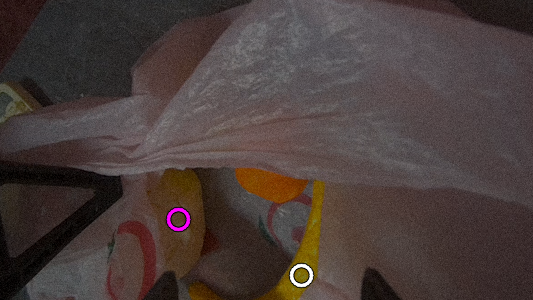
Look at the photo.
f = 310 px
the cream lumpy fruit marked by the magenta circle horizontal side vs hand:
left
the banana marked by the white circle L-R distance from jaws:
right 25 mm
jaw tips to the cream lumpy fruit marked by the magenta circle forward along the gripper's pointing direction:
94 mm
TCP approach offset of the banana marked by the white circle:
65 mm
